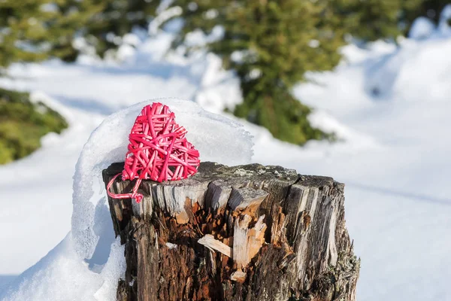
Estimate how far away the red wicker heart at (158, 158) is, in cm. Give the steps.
Edges: (160, 102), (118, 199)
Physical size ≈ 10.7 cm
Apparent size = sqrt((160 - 118)^2 + (199 - 102)^2) = 106 px
Focal length ≈ 1140 px
Depth = focal length * physical size / apparent size = 1140 * 10.7 / 106 = 115.1 cm
